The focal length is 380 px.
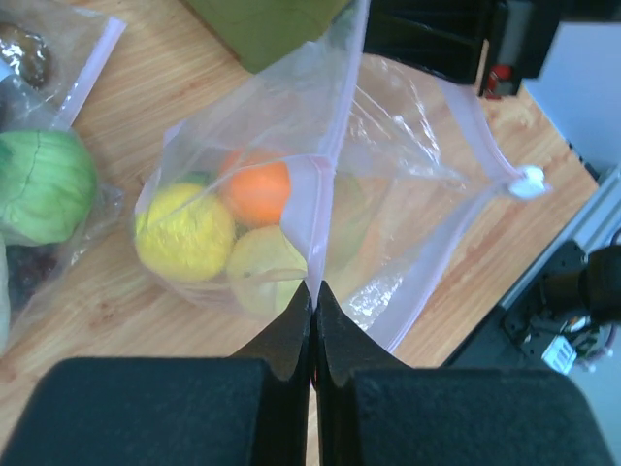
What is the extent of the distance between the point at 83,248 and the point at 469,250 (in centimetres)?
45.3

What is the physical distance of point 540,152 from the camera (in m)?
0.602

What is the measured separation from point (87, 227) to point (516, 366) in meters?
0.523

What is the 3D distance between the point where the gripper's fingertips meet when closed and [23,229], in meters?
0.259

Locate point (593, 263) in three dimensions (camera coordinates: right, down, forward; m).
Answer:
(0.321, 0.032, 0.436)

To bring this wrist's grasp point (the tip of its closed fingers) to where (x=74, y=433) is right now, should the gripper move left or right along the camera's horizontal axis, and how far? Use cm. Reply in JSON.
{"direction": "left", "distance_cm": 1.8}

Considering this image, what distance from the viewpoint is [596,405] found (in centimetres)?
50.6

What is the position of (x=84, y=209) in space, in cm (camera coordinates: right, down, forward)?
(-19.3, -2.2, 31.2)

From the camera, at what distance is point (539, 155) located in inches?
23.60

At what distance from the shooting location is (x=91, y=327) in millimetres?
348

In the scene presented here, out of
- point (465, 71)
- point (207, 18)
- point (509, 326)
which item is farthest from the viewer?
point (509, 326)

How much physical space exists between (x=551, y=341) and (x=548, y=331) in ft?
0.052

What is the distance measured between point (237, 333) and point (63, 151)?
0.734ft

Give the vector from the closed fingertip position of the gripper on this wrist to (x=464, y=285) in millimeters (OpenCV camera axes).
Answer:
(193, 45, 343)

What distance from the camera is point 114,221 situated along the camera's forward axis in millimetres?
376

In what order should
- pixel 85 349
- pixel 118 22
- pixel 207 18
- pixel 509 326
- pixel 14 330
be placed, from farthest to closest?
1. pixel 509 326
2. pixel 207 18
3. pixel 118 22
4. pixel 85 349
5. pixel 14 330

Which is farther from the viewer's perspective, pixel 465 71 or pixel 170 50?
pixel 170 50

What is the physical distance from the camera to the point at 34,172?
0.907 feet

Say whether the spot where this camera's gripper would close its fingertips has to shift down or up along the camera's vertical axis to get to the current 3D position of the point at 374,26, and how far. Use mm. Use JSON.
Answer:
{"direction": "up", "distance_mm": 122}

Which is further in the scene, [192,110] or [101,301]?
[192,110]

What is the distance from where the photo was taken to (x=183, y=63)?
17.45 inches

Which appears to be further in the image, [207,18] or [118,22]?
[207,18]

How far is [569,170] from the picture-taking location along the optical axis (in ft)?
2.012

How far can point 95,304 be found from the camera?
1.162ft

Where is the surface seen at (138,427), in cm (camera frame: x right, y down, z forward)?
(-1.4, 1.5, 2.9)

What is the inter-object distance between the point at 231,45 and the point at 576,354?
0.606 meters

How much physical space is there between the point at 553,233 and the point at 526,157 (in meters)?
0.124
